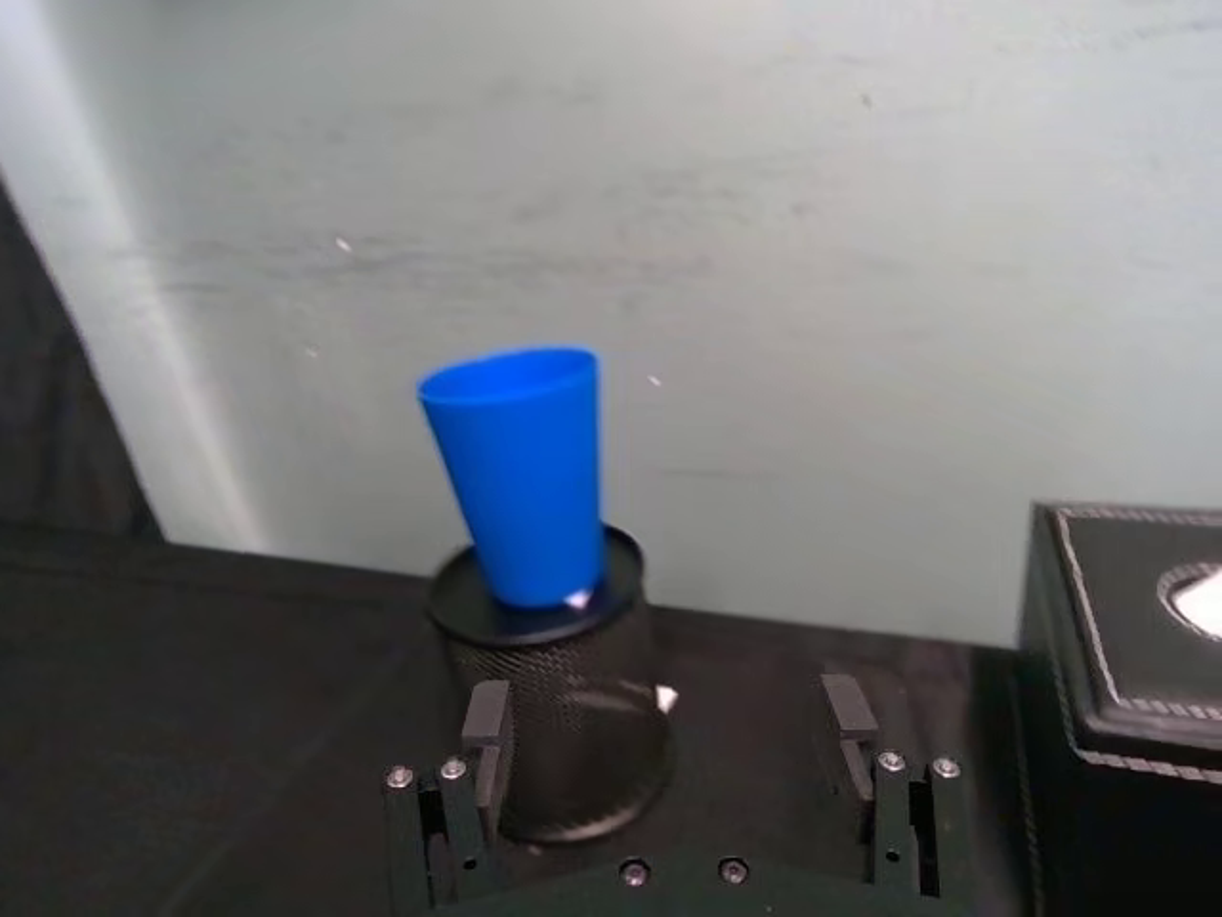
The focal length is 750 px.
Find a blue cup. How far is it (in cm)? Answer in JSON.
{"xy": [510, 415], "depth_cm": 23.2}
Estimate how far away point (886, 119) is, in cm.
51.4
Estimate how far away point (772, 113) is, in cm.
54.2
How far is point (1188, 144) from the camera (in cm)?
45.6
